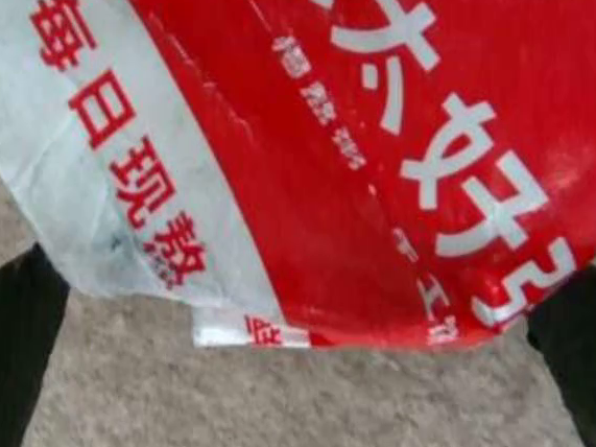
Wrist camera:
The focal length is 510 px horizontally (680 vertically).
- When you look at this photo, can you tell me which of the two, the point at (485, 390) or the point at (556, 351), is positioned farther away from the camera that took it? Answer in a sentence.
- Of the point at (485, 390) and the point at (556, 351), the one with the larger depth is the point at (485, 390).
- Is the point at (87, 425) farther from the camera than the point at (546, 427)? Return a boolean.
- true
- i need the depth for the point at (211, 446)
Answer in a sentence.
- The estimated depth of the point at (211, 446) from the camera is 155 millimeters.
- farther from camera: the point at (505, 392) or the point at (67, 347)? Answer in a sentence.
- In terms of distance to the camera, between the point at (505, 392) and the point at (67, 347) the larger belongs to the point at (67, 347).
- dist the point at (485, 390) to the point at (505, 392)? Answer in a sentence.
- A straight line from the point at (485, 390) to the point at (505, 392) would be 5 millimeters long.
